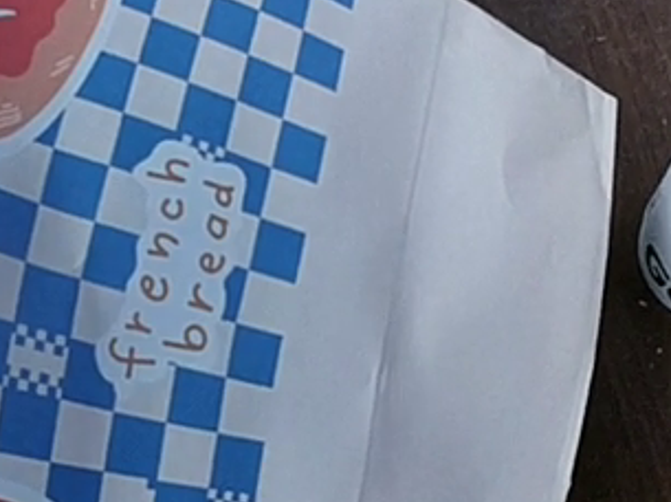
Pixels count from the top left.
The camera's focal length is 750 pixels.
Looking through the camera, pixel (625, 14) is about 351 mm away.
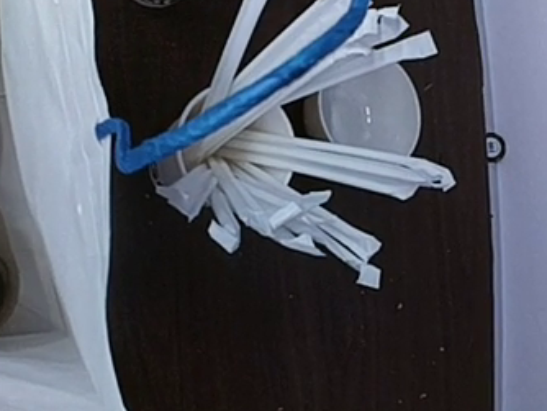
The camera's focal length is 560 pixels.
Looking through the camera, pixel (18, 105) is about 254 mm away.
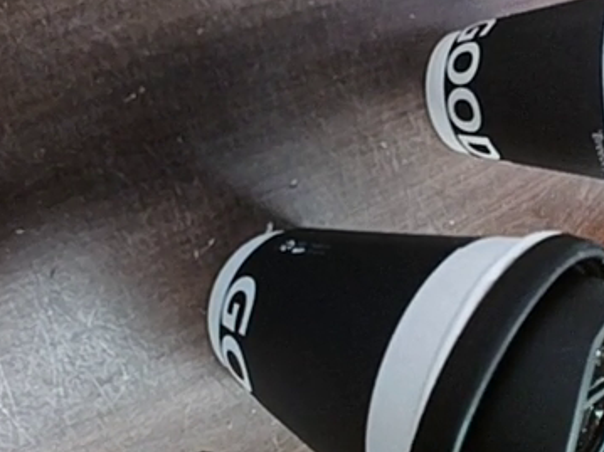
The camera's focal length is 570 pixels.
Looking through the camera, pixel (507, 336) is about 99 mm away.
